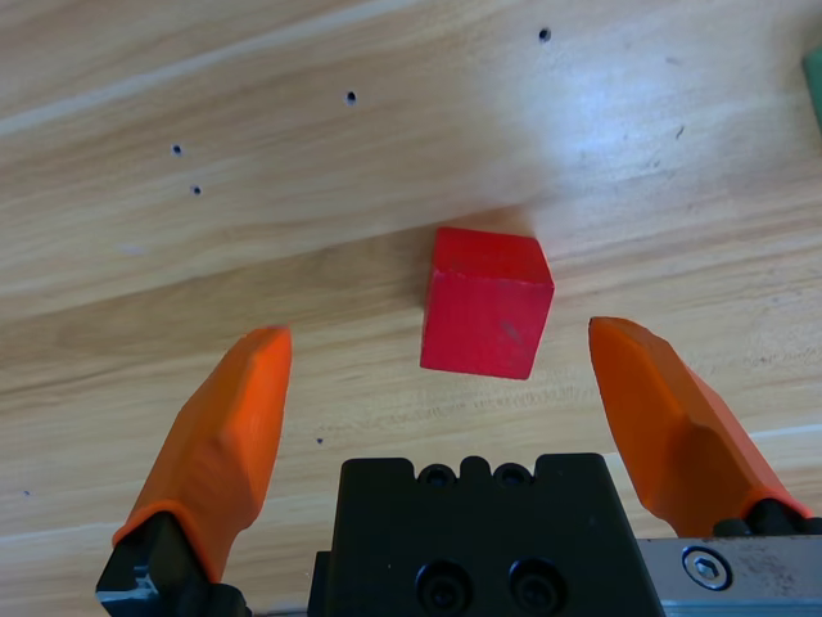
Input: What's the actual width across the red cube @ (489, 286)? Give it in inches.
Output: 1.6
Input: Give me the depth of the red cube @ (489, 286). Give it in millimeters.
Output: 166
